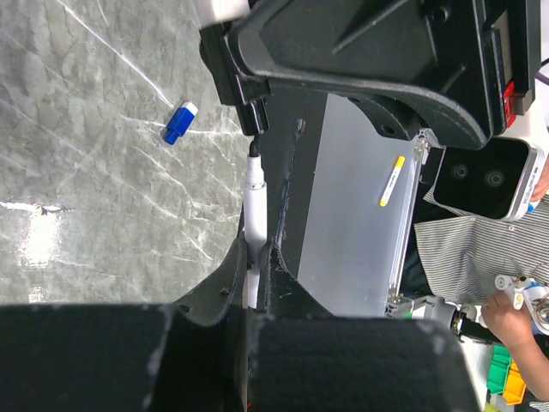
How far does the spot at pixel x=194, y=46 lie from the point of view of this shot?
roughly 0.300 m

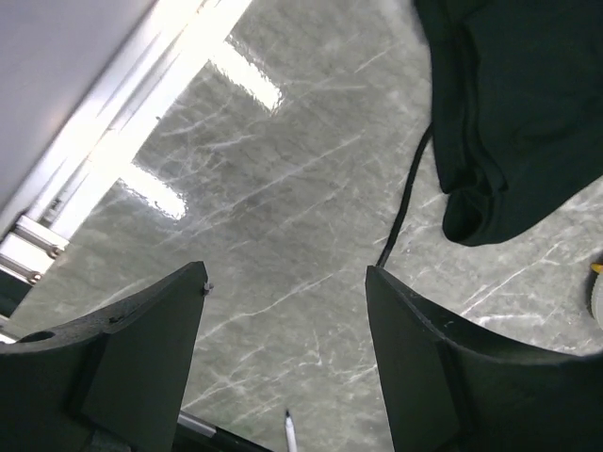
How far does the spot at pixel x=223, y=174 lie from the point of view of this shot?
roughly 0.301 m

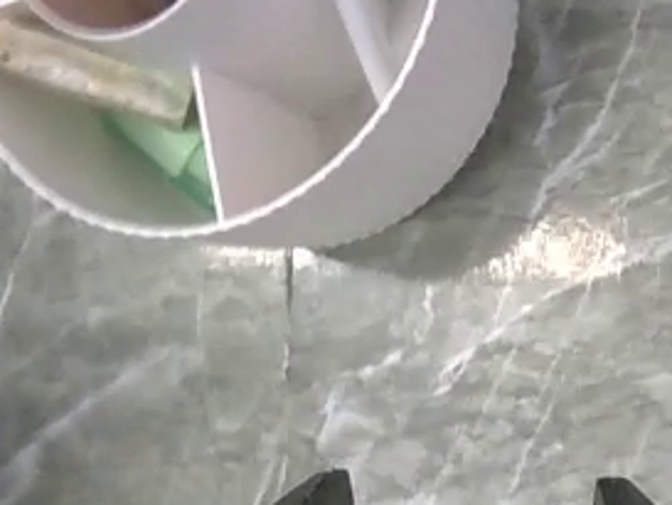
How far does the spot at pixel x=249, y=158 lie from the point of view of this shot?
roughly 0.270 m

